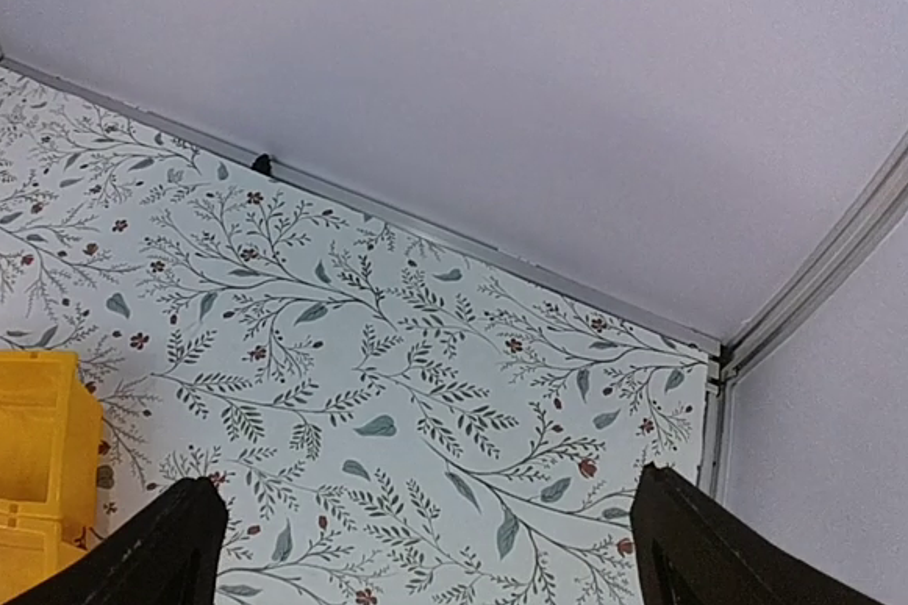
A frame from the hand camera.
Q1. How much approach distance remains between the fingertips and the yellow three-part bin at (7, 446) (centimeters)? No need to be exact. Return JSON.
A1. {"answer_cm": 16}

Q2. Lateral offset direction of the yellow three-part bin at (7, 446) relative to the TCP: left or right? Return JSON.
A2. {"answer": "left"}

